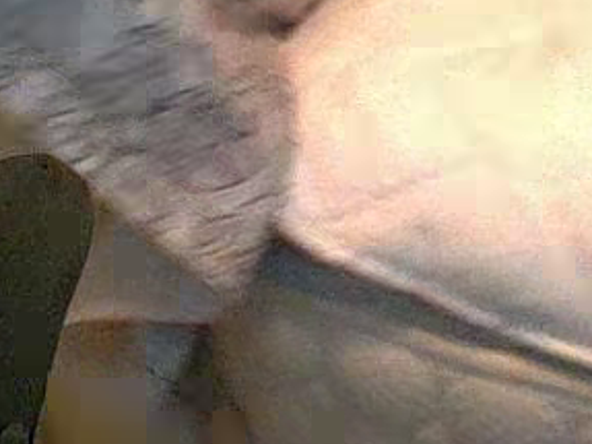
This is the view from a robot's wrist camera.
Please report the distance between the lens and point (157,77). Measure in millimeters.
371

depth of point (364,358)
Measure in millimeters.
447

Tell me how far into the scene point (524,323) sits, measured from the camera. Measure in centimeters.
40.0

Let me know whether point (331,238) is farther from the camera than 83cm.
Nope.

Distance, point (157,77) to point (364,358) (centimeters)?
18.2

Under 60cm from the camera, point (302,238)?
Yep.

